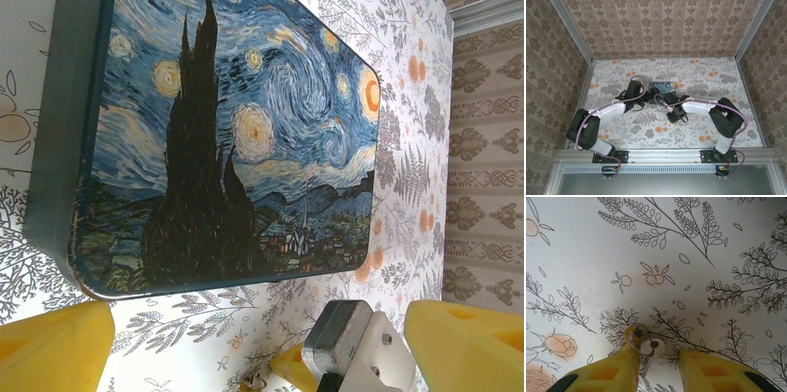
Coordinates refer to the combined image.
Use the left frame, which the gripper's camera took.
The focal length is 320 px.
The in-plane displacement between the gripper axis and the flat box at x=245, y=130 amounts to 0.4 in left and 1.6 in up.
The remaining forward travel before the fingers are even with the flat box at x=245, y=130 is 2.1 in.
